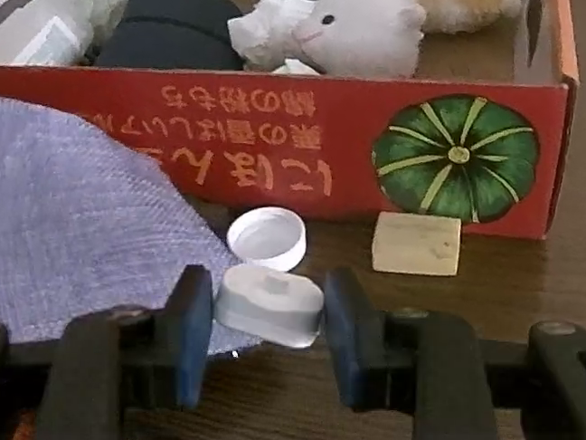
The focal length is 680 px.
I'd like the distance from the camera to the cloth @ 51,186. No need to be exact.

20 centimetres

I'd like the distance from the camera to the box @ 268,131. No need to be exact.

25 centimetres

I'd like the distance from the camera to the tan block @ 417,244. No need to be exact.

24 centimetres

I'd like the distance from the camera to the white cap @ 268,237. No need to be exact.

26 centimetres

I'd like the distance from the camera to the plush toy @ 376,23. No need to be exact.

32 centimetres

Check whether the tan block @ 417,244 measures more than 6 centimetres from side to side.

nope

